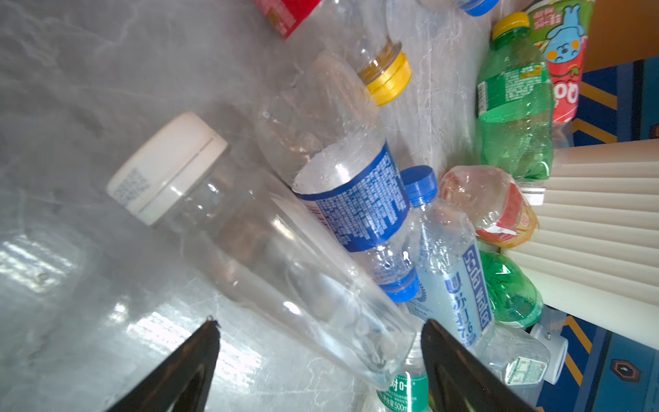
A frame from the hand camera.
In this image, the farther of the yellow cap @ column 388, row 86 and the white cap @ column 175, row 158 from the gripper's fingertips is the yellow cap.
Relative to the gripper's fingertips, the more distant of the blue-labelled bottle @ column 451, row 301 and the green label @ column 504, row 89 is the green label.
